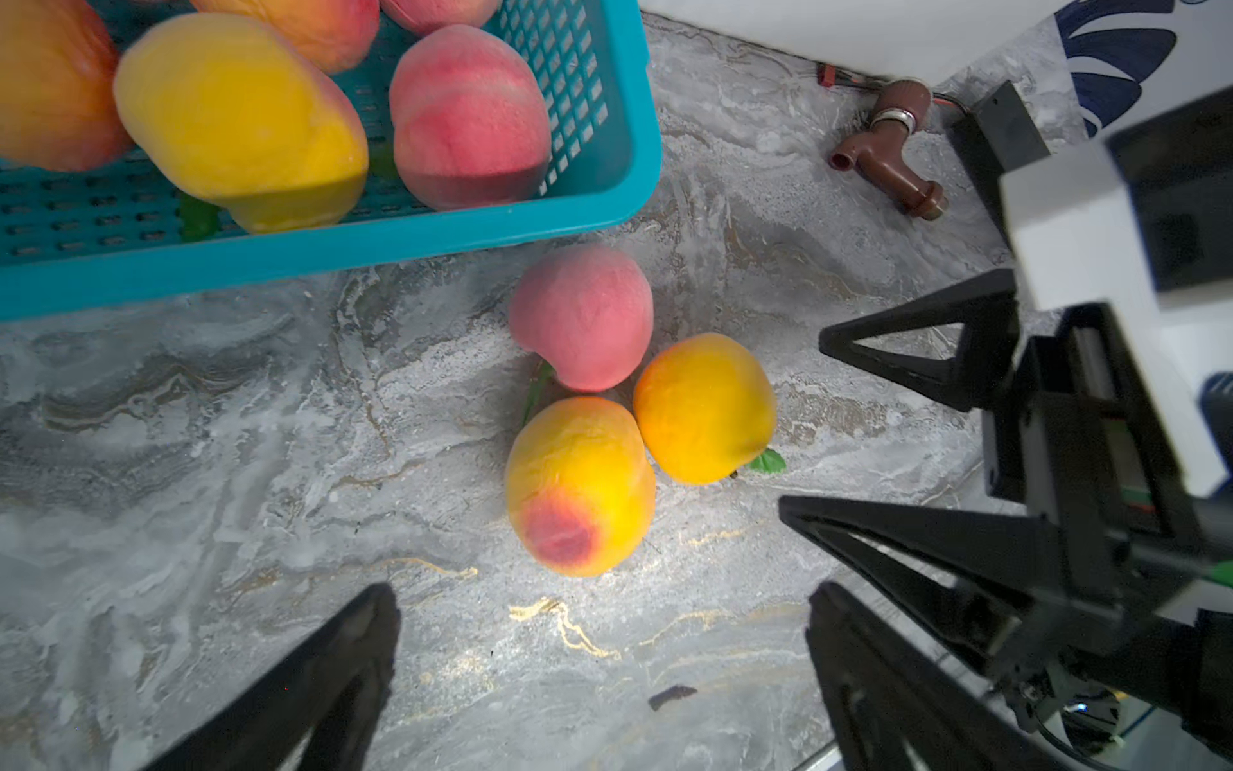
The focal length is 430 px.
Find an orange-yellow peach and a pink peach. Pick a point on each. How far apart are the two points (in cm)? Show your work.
Orange-yellow peach: at (580, 477), depth ~ 19.4 cm
Pink peach: at (472, 137), depth ~ 18.9 cm
Gap in the image plane ~ 14.8 cm
Depth gap = 19.4 - 18.9 = 0.5 cm
Distance = sqrt(gap in the image plane**2 + depth gap**2) = sqrt(14.8**2 + 0.5**2) = 14.8 cm
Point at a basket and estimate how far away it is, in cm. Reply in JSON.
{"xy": [104, 268], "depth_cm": 12.0}
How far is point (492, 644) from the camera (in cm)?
24.2
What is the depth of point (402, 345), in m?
0.240
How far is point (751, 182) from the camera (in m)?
0.319
